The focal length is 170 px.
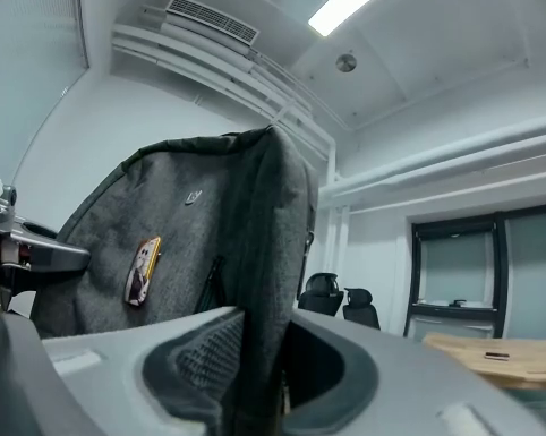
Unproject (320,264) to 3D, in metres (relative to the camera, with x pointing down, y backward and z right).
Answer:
(0.651, -2.324, 0.664)

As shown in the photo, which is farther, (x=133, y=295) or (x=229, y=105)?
(x=229, y=105)

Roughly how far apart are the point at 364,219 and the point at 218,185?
2172 millimetres

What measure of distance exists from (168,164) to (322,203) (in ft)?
6.894

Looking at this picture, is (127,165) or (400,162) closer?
(127,165)

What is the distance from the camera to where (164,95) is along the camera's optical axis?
1416mm

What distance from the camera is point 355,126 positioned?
2.224 metres

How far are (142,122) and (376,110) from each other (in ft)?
9.263

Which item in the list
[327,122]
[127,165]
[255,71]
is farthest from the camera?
[327,122]

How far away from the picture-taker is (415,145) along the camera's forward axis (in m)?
1.492

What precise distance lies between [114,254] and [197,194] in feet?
0.371

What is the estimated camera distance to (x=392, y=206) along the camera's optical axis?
67.96 inches

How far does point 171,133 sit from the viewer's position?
1443 mm

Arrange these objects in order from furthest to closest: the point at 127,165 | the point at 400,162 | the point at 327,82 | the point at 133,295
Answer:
the point at 327,82 → the point at 400,162 → the point at 127,165 → the point at 133,295

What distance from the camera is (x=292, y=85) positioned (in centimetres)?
173.3

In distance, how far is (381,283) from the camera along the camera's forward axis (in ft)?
5.154

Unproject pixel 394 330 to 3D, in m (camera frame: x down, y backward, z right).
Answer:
(1.067, -1.277, 1.184)

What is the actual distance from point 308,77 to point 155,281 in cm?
256.0

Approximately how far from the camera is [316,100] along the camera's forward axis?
1.888m

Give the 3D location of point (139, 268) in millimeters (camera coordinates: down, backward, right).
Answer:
(48, -133, -126)

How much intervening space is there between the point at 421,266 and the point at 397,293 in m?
0.480

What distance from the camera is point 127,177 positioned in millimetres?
180

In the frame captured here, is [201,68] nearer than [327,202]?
Yes
